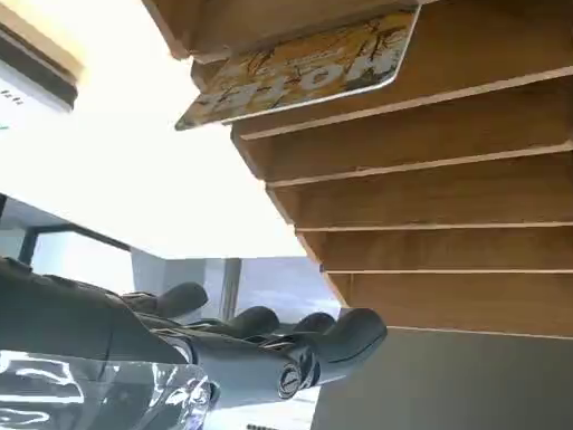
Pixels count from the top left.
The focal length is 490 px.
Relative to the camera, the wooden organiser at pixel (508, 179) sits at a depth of 16 cm.
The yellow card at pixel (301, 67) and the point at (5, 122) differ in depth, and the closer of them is the yellow card at pixel (301, 67).
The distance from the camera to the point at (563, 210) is 14 cm.
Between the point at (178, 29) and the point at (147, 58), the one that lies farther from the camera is the point at (147, 58).
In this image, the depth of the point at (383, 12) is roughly 11 cm.
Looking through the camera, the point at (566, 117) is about 13 cm away.
